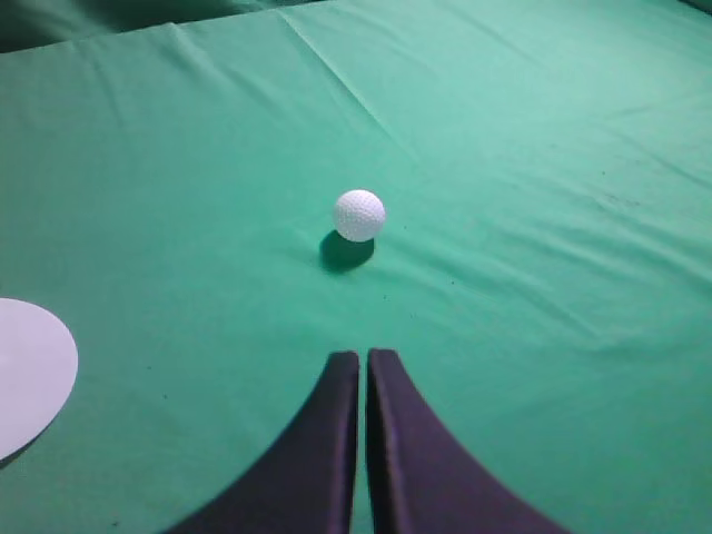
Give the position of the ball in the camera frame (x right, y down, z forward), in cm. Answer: (0.3, -2.7, 40.2)
